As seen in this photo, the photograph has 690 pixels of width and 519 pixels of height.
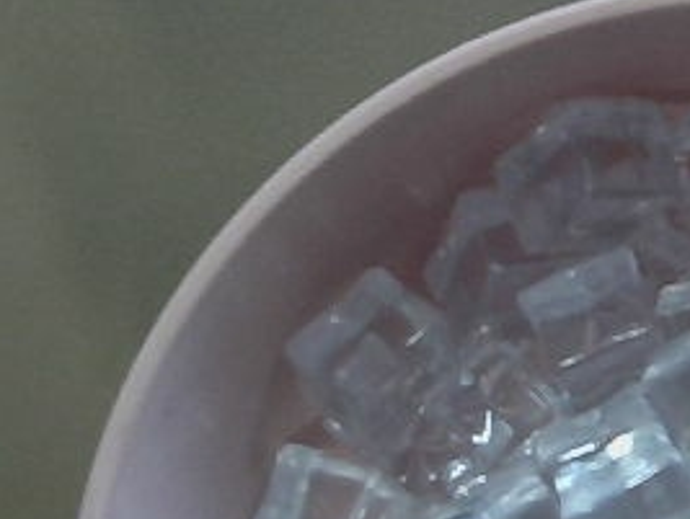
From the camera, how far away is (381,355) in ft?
0.732

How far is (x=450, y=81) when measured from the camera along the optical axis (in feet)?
0.553

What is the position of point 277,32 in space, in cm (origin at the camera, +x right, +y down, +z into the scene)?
(-1.5, -5.2, 27.4)

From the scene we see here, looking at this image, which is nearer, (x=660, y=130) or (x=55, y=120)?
(x=660, y=130)

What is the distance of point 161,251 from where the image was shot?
0.283m

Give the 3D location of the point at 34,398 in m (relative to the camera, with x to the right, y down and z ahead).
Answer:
(-0.072, 0.032, 0.292)

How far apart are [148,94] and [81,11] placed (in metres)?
0.025

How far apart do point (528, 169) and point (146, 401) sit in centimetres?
7.7

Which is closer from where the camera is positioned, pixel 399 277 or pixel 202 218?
pixel 399 277

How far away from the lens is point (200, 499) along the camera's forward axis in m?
0.208

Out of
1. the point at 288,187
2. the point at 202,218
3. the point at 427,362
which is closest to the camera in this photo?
the point at 288,187

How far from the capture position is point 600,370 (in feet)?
0.693

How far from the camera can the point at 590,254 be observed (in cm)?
21.2

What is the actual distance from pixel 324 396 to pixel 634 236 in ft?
0.211

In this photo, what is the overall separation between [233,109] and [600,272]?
0.104 meters

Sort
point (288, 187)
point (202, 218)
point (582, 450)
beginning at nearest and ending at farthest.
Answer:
point (288, 187) < point (582, 450) < point (202, 218)

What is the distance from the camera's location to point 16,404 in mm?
293

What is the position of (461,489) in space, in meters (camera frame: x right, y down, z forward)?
(0.021, 0.042, 0.218)

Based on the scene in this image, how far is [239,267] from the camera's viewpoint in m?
0.180

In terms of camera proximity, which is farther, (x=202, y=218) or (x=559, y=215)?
(x=202, y=218)

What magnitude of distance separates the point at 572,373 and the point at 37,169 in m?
0.142

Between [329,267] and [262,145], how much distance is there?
0.075 meters

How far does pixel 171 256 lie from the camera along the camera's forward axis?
0.928ft
